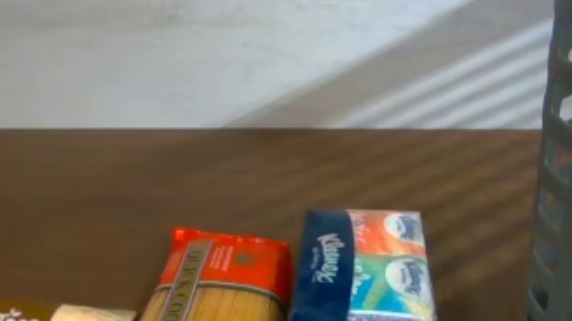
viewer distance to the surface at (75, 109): 64 cm.
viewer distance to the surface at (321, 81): 62 cm.
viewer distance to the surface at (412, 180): 53 cm.
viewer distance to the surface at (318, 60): 61 cm.
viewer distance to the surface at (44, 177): 54 cm.
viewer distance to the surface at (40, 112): 64 cm.
